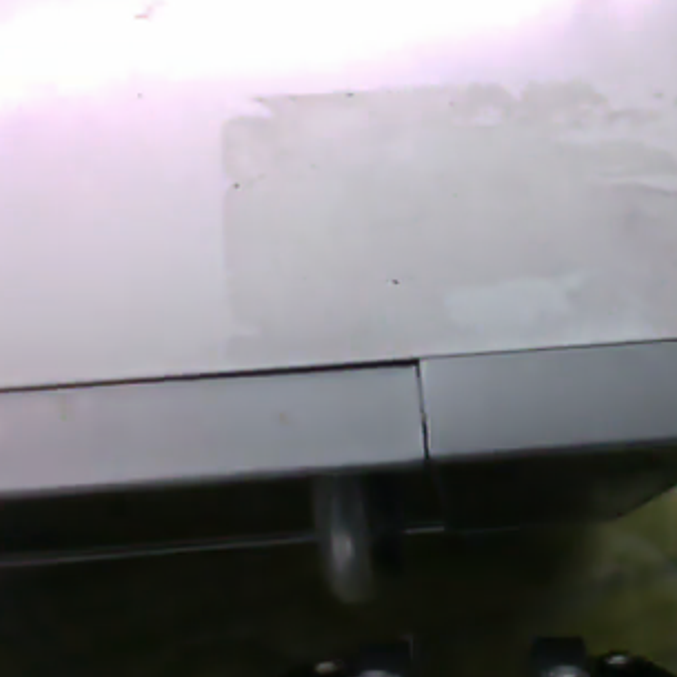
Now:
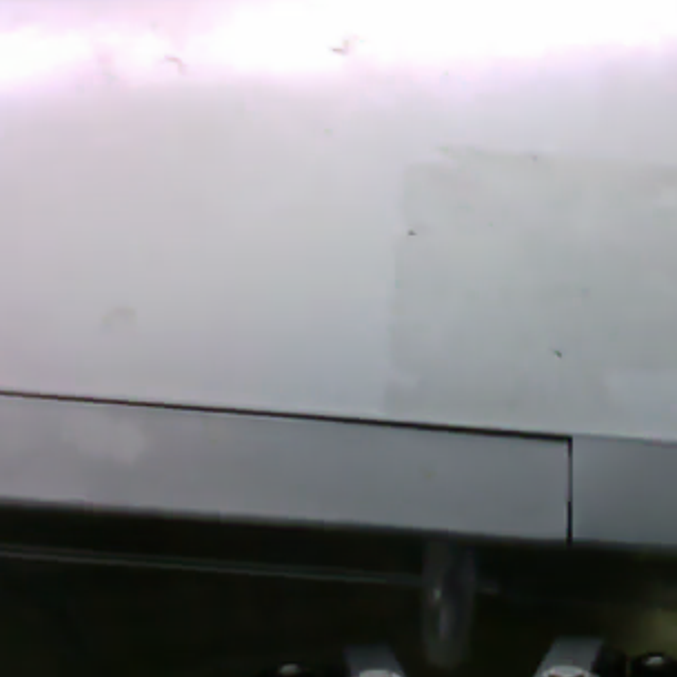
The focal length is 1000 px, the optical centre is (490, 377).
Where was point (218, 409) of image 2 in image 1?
[71, 385]
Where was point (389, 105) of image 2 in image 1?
[199, 64]
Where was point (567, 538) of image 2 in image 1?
[425, 456]
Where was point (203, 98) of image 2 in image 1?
[14, 85]
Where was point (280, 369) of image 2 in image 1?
[126, 338]
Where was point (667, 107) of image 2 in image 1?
[473, 25]
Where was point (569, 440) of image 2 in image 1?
[416, 363]
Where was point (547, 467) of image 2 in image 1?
[397, 392]
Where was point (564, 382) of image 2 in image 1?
[405, 309]
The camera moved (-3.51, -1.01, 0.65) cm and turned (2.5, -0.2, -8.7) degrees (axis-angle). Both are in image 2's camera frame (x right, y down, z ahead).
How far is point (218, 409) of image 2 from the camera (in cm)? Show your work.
Same point in image 1: (71, 385)
Lens distortion: small
Corrected for the turn = (71, 385) rotated by (-2.5, 0.2, 8.7) degrees = (75, 365)
Parallax in x = 75 − 218 = -143 px
Pixels from centre = 75 − 490 = -415 px
Depth = (focal length × move right − pixels from centre × move ahead) / parallax = (1000 × (-3.51) − (-415) × 0.65) / (-143) = (-3510 − (-269.75)) / (-143) = -3240.25 / (-143) = 22.7 cm
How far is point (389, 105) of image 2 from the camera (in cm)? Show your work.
Same point in image 1: (199, 64)
Lens distortion: small
Corrected for the turn = (199, 64) rotated by (-2.5, 0.2, 8.7) degrees = (253, 72)
Parallax in x = 253 − 389 = -136 px
Pixels from centre = 253 − 490 = -237 px
Depth = (focal length × move right − pixels from centre × move ahead) / parallax = (1000 × (-3.51) − (-237) × 0.65) / (-136) = (-3510 − (-154.05)) / (-136) = -3355.95 / (-136) = 24.7 cm
